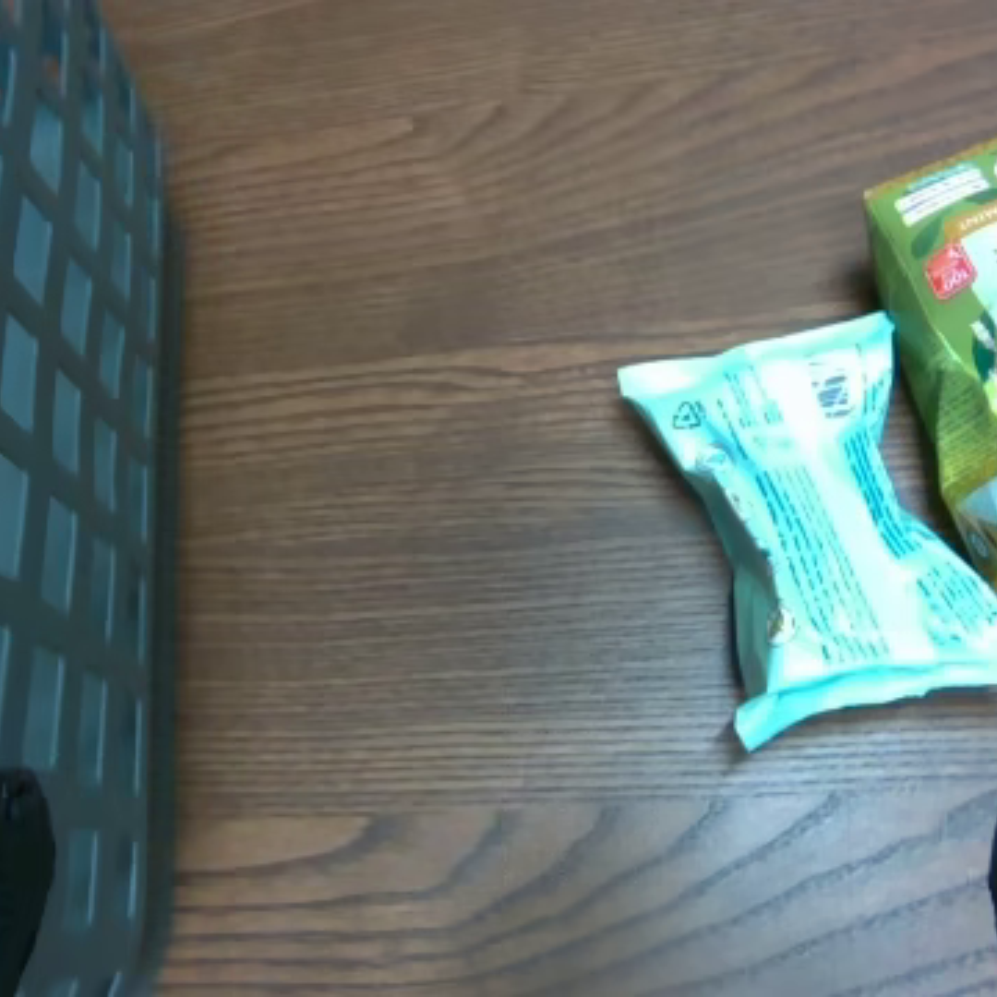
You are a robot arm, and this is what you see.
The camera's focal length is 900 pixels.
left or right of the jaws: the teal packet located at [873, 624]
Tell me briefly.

Right.

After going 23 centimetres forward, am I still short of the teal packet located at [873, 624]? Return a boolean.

false

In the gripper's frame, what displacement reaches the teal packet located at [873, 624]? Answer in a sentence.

Move 9.8 centimetres to the right, 6.2 centimetres down and 12.8 centimetres forward.

